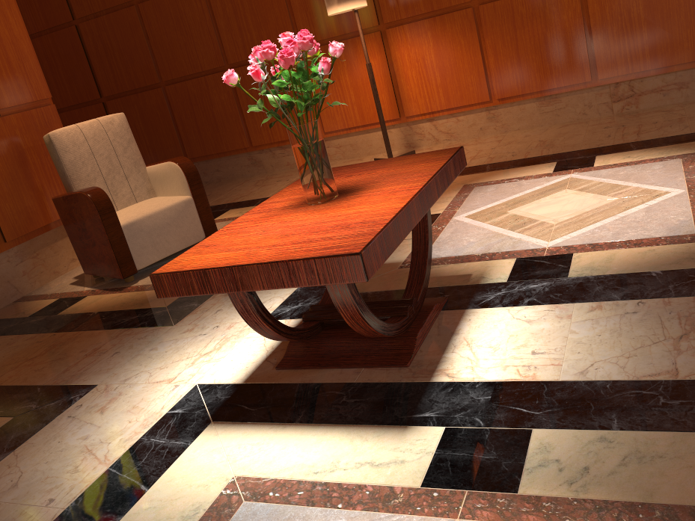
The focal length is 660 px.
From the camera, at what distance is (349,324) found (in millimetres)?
2093

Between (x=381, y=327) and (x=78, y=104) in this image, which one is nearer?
(x=381, y=327)

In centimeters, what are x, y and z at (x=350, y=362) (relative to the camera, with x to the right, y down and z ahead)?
(1, 35, 232)

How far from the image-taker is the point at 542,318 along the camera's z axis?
2.29m

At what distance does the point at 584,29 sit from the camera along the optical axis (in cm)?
494

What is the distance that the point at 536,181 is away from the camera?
389 centimetres

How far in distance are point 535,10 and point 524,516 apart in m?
4.44

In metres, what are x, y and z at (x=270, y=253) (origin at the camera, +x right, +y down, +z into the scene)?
(-0.22, -0.02, 1.93)

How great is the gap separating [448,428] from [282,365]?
0.79m

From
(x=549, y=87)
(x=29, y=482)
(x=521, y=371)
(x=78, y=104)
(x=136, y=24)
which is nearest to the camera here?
(x=521, y=371)

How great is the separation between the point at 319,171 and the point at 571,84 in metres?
3.51

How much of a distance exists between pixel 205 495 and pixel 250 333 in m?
1.04

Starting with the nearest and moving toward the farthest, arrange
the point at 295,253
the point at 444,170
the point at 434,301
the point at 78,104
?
the point at 295,253
the point at 444,170
the point at 434,301
the point at 78,104

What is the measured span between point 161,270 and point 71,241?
2497 mm

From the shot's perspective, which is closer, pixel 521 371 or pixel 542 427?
pixel 542 427

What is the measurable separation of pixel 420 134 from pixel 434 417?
4217mm

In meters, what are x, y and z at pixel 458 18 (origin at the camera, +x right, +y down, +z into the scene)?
(0.89, -1.95, 5.24)

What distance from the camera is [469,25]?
17.1 feet

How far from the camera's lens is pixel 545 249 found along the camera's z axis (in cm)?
287

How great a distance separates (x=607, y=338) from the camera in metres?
2.06

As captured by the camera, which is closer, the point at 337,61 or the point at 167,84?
the point at 337,61

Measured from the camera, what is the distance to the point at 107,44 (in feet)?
21.8

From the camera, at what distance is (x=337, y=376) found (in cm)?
227
